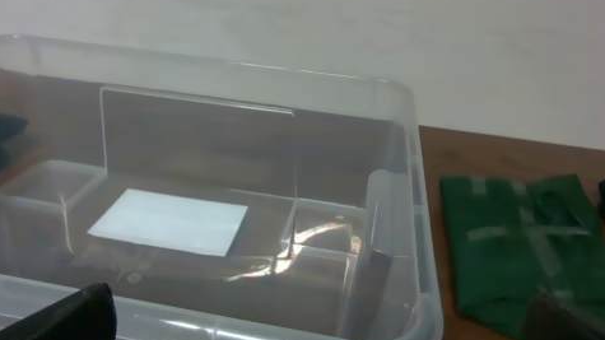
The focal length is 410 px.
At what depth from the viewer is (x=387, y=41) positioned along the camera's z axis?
556mm

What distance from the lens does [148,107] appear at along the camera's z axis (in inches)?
15.78

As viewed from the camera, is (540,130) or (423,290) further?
(540,130)

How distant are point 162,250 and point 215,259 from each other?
4.6 cm

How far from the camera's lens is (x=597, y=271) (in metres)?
0.29

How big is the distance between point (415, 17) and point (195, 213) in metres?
0.38

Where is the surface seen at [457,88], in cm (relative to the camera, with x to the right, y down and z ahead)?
(21.9, -11.4, 57.1)

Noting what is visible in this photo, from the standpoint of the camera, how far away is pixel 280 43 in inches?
23.04

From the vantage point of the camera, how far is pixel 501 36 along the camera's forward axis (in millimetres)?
527

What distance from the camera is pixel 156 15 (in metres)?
0.60

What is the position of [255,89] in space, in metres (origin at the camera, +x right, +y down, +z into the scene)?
(-0.042, -0.072, 0.375)

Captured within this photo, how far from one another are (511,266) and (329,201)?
176 mm

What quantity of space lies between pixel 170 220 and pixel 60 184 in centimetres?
13.1

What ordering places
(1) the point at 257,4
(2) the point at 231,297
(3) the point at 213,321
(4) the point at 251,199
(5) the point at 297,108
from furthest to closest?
(1) the point at 257,4 > (4) the point at 251,199 > (5) the point at 297,108 > (2) the point at 231,297 > (3) the point at 213,321

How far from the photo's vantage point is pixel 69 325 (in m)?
0.08

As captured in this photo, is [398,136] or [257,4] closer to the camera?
[398,136]

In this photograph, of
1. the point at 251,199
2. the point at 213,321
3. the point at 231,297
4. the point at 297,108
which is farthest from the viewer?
the point at 251,199

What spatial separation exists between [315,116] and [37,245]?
25.5cm

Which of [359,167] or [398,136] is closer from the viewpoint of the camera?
[398,136]

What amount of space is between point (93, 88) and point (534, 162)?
1.729 feet

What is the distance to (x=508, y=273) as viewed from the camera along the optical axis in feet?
0.99

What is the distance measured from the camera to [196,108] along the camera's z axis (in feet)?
1.28

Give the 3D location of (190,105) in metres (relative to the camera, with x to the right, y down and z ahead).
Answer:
(-0.104, -0.061, 0.390)
